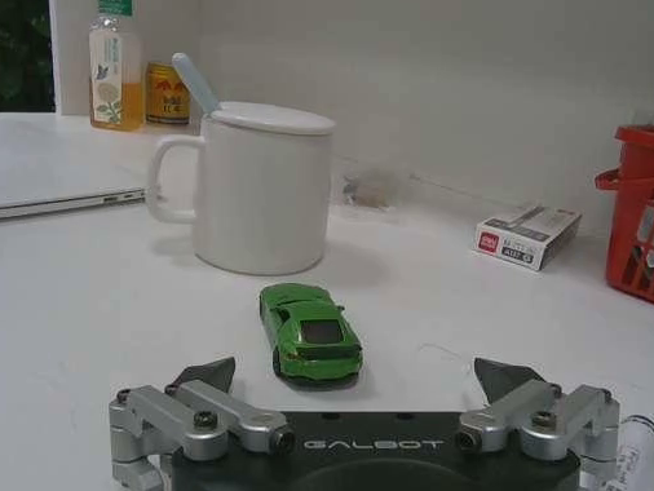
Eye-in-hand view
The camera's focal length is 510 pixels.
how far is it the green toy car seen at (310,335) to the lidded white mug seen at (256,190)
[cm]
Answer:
About 11.4 centimetres
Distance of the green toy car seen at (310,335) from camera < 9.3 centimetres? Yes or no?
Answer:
No
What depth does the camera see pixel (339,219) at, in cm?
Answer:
About 45.6 centimetres
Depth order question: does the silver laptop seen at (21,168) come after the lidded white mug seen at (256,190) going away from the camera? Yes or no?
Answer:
Yes
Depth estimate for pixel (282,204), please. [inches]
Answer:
About 12.1 inches
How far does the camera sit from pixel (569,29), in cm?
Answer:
About 50.5 centimetres
